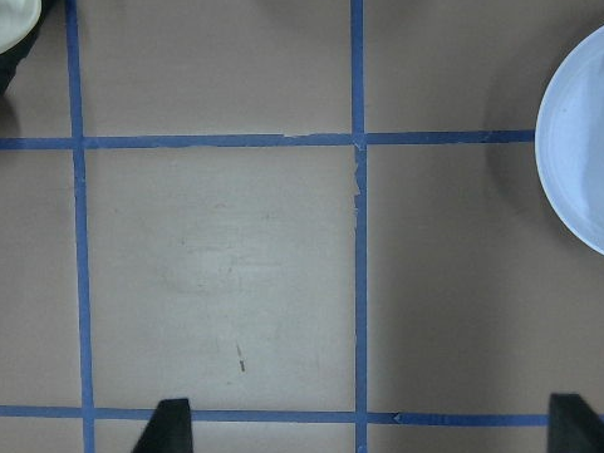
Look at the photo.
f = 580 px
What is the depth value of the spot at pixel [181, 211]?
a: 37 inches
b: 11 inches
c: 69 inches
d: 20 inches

d

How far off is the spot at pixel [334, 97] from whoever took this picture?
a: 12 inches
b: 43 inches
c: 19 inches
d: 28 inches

c

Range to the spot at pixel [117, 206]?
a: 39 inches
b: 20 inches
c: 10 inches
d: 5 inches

b

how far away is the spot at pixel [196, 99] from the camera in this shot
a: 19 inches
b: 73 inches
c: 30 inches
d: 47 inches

a

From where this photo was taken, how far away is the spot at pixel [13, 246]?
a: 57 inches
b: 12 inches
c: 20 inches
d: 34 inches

c

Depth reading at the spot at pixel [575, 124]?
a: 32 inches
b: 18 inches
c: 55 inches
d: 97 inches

b

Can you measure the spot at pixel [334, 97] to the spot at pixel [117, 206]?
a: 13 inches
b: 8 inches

b

